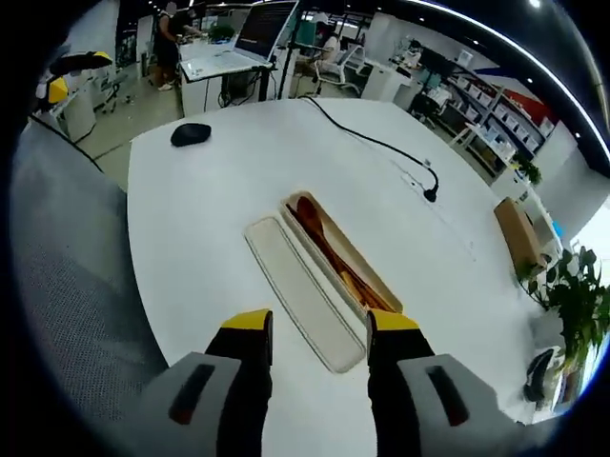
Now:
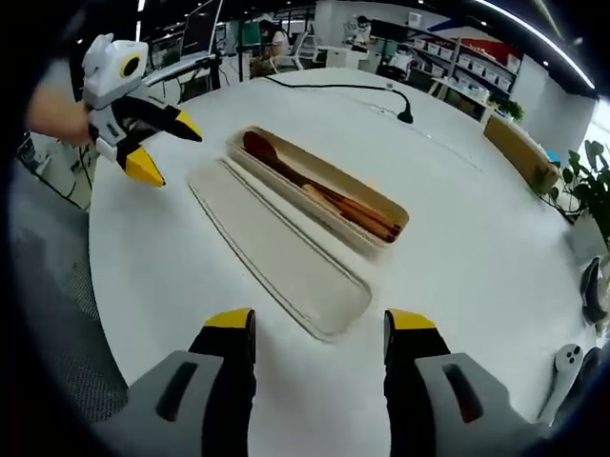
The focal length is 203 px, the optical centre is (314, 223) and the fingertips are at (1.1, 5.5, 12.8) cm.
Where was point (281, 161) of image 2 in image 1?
[327, 241]
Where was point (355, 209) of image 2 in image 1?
[370, 296]
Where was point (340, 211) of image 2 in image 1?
[360, 296]
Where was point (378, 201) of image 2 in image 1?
[387, 294]
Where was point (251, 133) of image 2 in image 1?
[305, 199]
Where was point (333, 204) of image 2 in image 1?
[357, 289]
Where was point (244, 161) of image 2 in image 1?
[296, 229]
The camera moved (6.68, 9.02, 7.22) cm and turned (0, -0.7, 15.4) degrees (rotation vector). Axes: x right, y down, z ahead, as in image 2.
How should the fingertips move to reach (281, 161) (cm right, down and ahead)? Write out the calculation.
In image 1: (327, 241)
Lens distortion: small
With the camera's turn undone = (327, 241) rotated by (0, 0.7, -15.4) degrees = (334, 237)
Disparity in y = 237 - 161 = 76 px
Pixels from centre = 237 - 223 = 14 px
Depth = (focal length × move down - pixels from centre × move ahead) / disparity = (203 × 9.02 - 14 × 7.22) / 76 = (1831.06 - 101.08) / 76 = 1729.98 / 76 = 22.8 cm
Right of the camera ≈ -3.9 cm
Down from the camera ≈ -7.3 cm
Offset = (right, down, depth) - fingertips = (-3.9, -7.3, 22.8) - (1.1, 5.5, 12.8) = (-5.0, -12.8, 10.0) cm
Between the fingers? no
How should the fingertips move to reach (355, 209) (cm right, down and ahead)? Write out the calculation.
In image 1: (370, 296)
Lens distortion: too large to triangulate
Estimated depth ≈ 18.4 cm
Right of the camera = (x - centre x) × depth / focal length = (355 - 314) × 18.4 / 203 = 3.7 cm
Down from the camera = (y - centre y) × depth / focal length = (209 - 223) × 18.4 / 203 = -1.3 cm
Offset = (right, down, depth) - fingertips = (3.7, -1.3, 18.4) - (1.1, 5.5, 12.8) = (2.6, -6.8, 5.6) cm
Between the fingers? no
